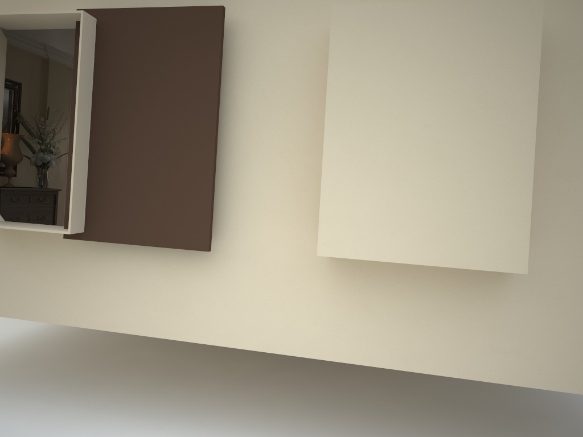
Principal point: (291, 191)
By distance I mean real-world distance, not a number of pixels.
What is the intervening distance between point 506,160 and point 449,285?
30.6 inches

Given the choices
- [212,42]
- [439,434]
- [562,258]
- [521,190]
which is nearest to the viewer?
[521,190]

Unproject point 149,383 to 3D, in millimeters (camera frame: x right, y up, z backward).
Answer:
(-1207, -1629, -4282)

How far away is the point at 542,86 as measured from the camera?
108 inches

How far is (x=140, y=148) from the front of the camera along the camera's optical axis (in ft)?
10.2

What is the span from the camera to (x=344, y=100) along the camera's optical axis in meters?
2.69

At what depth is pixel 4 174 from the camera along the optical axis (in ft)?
16.3

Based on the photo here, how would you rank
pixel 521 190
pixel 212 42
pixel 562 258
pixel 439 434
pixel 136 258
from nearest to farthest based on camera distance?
1. pixel 521 190
2. pixel 562 258
3. pixel 212 42
4. pixel 136 258
5. pixel 439 434

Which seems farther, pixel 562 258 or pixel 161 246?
pixel 161 246

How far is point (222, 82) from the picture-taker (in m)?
3.14

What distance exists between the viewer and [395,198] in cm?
263

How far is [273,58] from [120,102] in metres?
0.99

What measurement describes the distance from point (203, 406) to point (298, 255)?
171 centimetres

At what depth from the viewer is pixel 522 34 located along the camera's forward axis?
2.50 meters

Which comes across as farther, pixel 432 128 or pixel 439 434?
pixel 439 434

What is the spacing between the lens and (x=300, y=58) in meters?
3.03

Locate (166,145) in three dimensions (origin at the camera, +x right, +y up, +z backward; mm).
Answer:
(-763, 278, -3079)

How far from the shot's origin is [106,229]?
125 inches

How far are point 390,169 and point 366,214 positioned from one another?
0.27m

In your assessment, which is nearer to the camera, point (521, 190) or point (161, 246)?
point (521, 190)

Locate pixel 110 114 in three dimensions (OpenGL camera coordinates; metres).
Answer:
(-1.14, 0.49, -3.17)

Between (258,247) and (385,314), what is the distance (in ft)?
2.78

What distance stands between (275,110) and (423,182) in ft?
3.31
